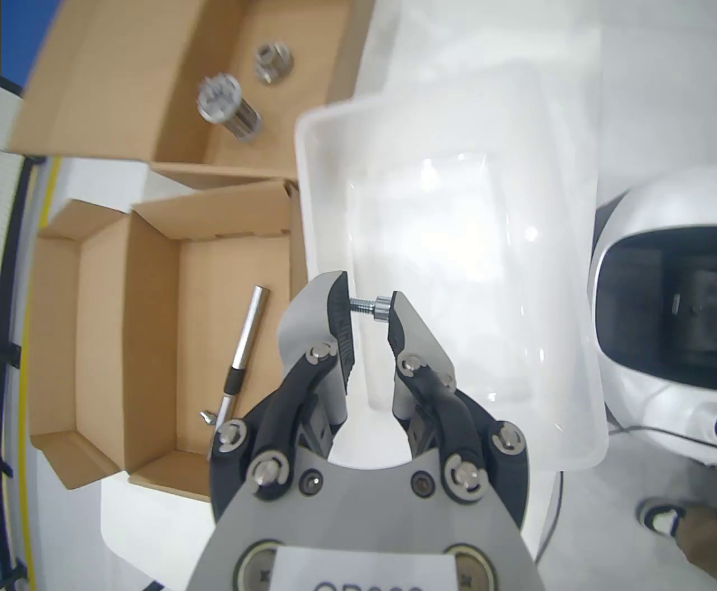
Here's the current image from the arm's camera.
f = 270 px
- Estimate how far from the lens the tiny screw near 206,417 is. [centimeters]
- 33.5 cm
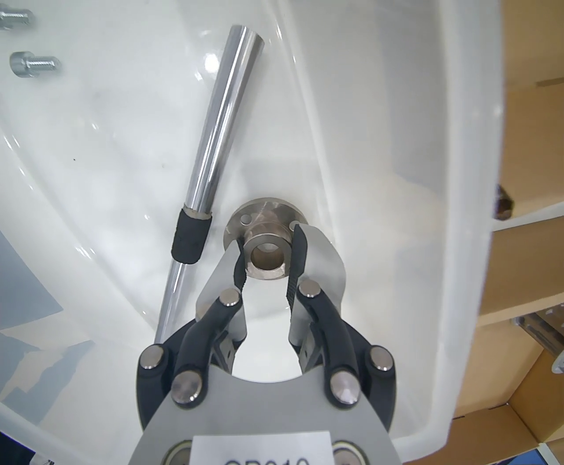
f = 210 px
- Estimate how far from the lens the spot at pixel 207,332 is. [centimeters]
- 7.3 cm
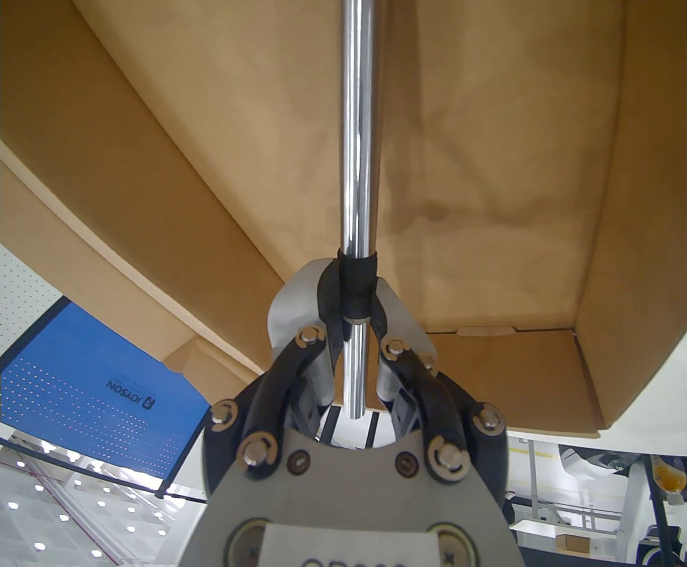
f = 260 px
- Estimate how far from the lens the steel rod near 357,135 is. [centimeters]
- 9.2 cm
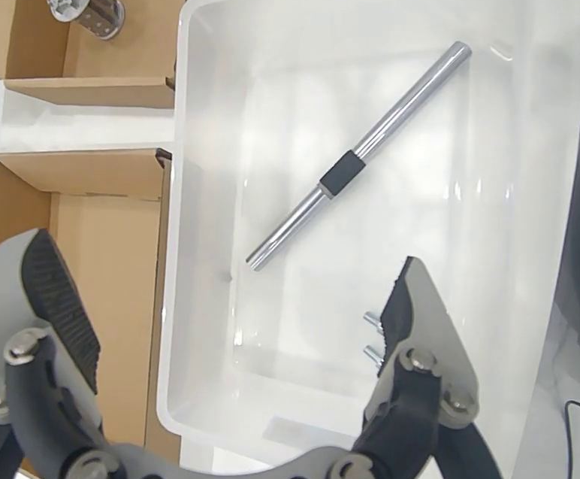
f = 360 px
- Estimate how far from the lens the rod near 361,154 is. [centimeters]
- 28.7 cm
